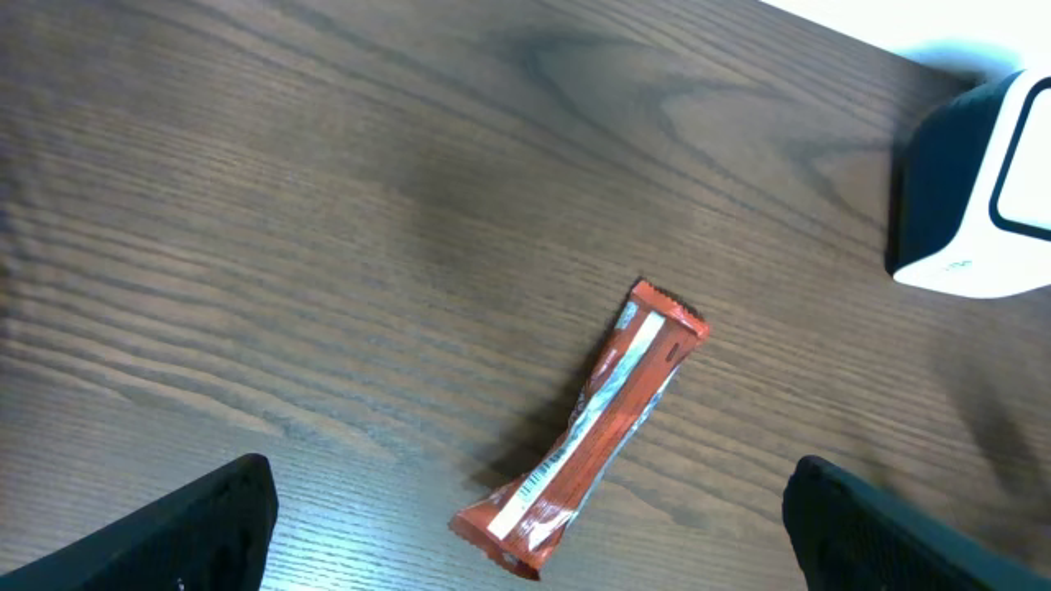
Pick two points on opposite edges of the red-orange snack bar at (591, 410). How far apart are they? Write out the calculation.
Actual size: about 17.4 cm
Edge pixels: (489, 557), (671, 297)
Apparent size = sqrt((671 - 489)^2 + (557 - 297)^2) = 317 px
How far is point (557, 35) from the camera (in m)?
0.335
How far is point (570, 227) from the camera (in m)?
0.320
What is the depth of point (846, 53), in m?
0.376
